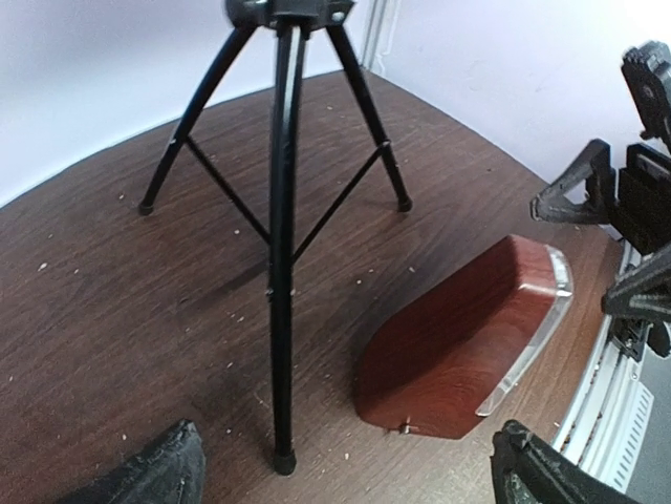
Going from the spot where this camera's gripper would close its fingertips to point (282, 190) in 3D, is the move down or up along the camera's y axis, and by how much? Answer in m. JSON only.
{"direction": "up", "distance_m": 0.090}

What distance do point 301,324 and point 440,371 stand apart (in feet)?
0.555

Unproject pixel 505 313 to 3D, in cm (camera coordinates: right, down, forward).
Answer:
(8.0, 2.5, 16.3)

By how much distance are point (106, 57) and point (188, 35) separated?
5.48 inches

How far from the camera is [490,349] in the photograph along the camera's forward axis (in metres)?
0.181

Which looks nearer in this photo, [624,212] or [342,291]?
[624,212]

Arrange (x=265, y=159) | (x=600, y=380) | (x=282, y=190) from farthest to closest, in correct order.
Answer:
(x=265, y=159)
(x=600, y=380)
(x=282, y=190)

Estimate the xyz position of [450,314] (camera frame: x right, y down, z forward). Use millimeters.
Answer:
(63, 31, 202)

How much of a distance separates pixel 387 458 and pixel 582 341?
29.7 cm

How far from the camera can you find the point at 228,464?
0.248 metres

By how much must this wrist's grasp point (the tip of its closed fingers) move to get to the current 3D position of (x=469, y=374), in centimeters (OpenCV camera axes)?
(7.5, 1.5, 10.7)

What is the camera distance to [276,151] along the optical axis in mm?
171

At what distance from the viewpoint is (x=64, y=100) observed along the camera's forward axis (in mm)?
369

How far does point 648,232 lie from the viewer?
181mm

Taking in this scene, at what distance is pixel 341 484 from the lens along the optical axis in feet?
0.833

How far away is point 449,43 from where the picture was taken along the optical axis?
2.113 feet

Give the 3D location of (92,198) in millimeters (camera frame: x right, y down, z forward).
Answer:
(-341, -86, 390)

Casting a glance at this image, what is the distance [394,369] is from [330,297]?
5.20 inches

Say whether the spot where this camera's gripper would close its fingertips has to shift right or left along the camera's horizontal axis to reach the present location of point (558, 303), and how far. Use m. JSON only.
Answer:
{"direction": "right", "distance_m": 0.106}

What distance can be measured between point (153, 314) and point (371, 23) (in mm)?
783

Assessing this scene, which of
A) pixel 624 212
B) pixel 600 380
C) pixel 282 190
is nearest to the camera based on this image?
pixel 282 190

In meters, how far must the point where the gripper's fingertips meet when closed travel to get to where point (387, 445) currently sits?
0.218

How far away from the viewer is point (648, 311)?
13.8cm

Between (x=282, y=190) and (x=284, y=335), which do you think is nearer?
(x=282, y=190)

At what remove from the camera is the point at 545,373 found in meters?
0.344

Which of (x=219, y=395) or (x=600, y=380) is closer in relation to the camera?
(x=219, y=395)

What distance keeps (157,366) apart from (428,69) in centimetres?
78.1
